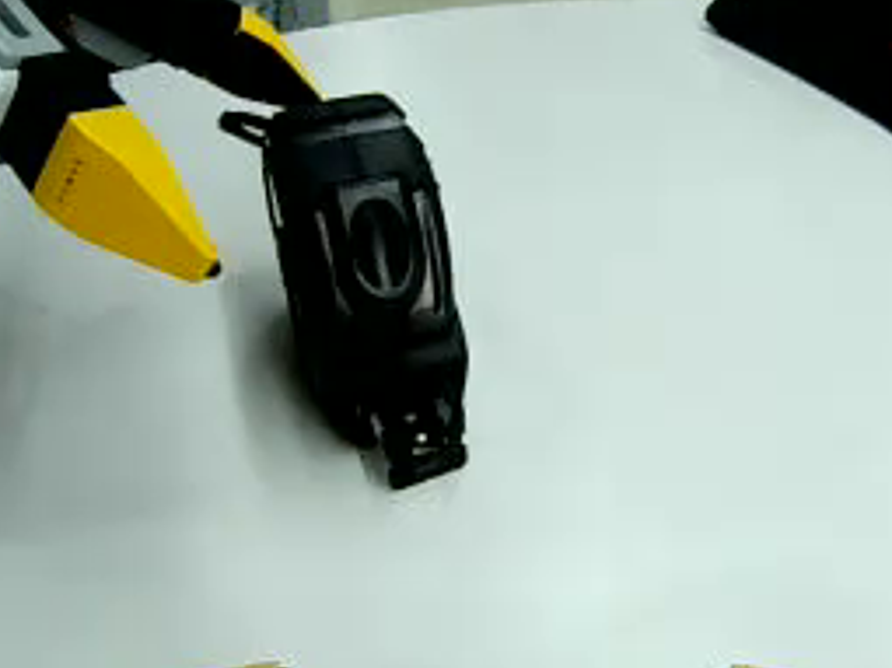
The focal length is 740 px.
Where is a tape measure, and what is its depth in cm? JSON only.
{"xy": [365, 274], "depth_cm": 19.8}
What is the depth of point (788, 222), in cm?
32.5
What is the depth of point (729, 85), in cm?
45.2
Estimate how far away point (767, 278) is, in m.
0.290
